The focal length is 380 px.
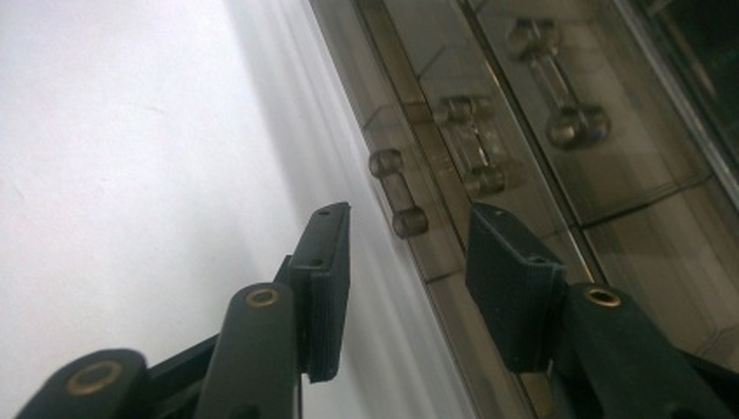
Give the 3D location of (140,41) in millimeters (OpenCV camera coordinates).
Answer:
(-87, -64, 142)

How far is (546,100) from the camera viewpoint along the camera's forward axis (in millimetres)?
94

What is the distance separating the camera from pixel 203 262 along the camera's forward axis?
12.6 cm

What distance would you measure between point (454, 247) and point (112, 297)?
110 mm

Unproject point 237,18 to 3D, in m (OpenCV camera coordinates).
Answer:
(-0.057, -0.084, 0.165)

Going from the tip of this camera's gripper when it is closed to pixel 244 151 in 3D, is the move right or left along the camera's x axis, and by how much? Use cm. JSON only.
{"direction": "left", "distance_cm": 5.7}

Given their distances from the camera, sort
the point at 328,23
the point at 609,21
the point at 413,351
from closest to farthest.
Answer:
the point at 609,21
the point at 413,351
the point at 328,23

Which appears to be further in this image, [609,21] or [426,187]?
[426,187]

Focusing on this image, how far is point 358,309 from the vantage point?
0.469 ft

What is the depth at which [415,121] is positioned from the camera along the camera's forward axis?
146 millimetres

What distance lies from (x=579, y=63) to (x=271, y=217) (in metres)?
0.108

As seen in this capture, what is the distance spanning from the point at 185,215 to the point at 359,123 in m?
0.084

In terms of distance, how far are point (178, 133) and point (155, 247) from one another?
0.043 metres

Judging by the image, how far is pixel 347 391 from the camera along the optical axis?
0.131 meters

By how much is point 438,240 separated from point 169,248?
9.4 centimetres

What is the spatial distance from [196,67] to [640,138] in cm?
15.0

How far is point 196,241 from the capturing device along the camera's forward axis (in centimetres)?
12.7

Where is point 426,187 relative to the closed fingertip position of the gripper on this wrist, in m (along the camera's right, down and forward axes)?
(0.013, -0.015, 0.034)

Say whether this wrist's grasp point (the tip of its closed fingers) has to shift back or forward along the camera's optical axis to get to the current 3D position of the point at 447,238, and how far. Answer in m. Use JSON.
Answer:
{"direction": "forward", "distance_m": 0.026}

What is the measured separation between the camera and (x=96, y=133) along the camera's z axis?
0.125 metres

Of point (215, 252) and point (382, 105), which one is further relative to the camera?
point (382, 105)

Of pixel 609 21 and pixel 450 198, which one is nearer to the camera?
pixel 609 21

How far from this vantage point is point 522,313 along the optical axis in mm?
66

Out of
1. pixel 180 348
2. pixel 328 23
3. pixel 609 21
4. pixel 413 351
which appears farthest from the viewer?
pixel 328 23

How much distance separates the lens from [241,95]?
15.3 centimetres

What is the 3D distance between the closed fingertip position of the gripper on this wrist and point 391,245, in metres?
0.048

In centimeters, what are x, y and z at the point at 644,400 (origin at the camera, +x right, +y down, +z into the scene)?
(3.1, 2.2, 4.2)
